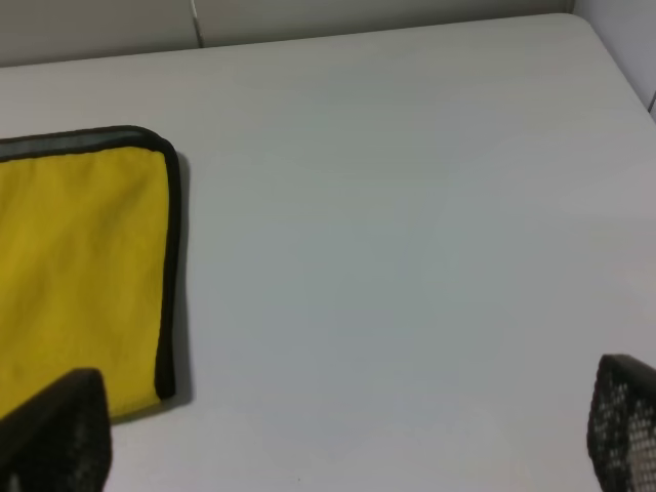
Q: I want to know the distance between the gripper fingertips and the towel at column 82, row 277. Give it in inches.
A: 14.2
